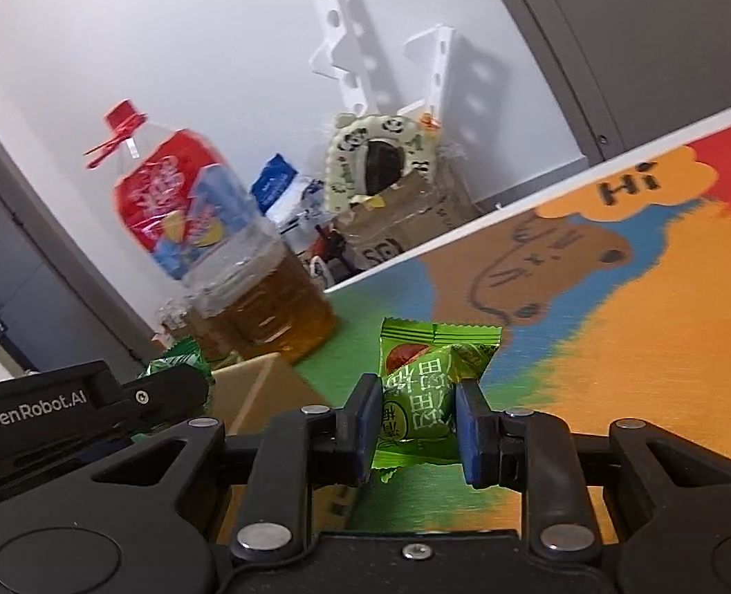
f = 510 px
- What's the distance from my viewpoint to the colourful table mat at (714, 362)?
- Looks like 8.6 inches.
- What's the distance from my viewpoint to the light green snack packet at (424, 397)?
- Looks like 5.2 inches.
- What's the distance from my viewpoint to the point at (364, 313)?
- Looks like 19.4 inches.
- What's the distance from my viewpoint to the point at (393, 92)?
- Looks like 69.1 inches.
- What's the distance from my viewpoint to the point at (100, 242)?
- Looks like 101.5 inches.
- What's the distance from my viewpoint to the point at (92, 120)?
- Looks like 84.1 inches.
